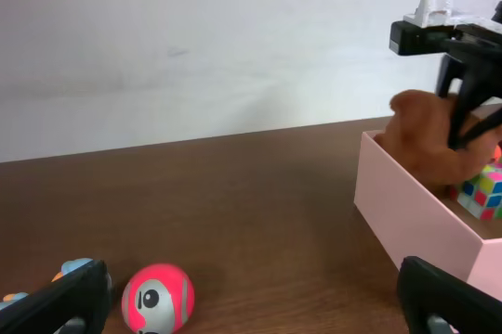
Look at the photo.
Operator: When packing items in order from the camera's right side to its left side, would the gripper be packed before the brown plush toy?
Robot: no
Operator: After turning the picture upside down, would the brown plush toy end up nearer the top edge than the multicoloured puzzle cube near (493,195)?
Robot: no
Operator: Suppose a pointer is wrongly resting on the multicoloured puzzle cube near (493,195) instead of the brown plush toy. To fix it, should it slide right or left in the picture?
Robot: left
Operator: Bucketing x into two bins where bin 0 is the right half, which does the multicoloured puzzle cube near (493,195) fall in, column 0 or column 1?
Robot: column 0
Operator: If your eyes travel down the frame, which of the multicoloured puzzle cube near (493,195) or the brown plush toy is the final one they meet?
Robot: the multicoloured puzzle cube
